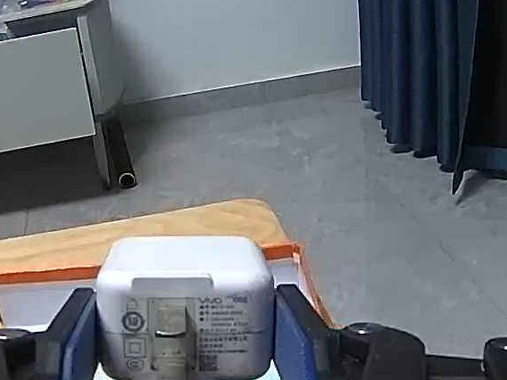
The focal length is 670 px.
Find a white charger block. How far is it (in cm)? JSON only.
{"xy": [184, 305], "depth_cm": 12.3}
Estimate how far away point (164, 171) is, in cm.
158.7
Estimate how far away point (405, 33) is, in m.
1.39
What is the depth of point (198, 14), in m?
1.76
